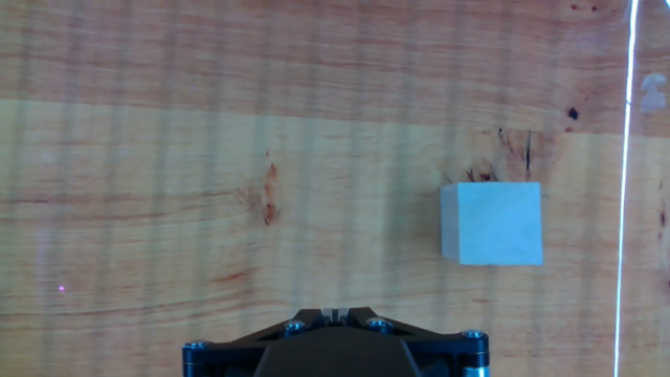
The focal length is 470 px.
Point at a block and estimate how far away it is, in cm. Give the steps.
Location: (489, 209)
Edge pixels: (492, 182), (492, 264)
Span in the image = 264 - 182 = 82 px
Physical span ≈ 5.8 cm
Depth = focal length · physical span / span in the image = 470 · 5.8 / 82 = 33.2 cm
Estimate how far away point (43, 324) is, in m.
0.392
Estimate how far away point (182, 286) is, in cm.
39.5
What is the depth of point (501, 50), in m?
0.403
